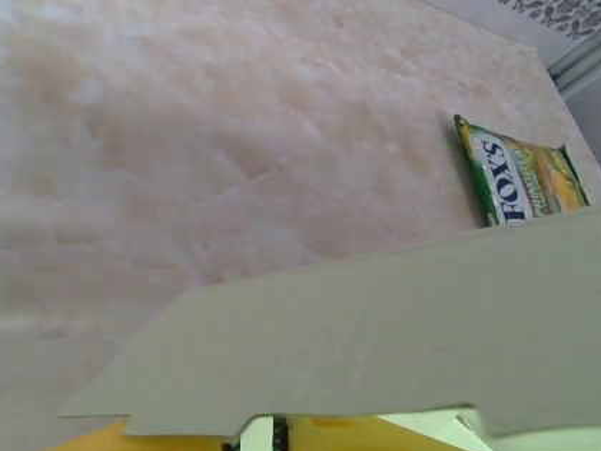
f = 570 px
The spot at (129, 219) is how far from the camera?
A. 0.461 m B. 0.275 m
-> B. 0.275 m
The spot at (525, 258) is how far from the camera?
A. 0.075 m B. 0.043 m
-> A. 0.075 m
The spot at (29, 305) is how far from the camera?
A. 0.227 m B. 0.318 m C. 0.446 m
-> A. 0.227 m
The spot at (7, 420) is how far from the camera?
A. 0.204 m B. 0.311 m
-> A. 0.204 m
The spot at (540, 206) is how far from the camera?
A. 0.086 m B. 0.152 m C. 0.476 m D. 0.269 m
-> C. 0.476 m
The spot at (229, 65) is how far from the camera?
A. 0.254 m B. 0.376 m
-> B. 0.376 m
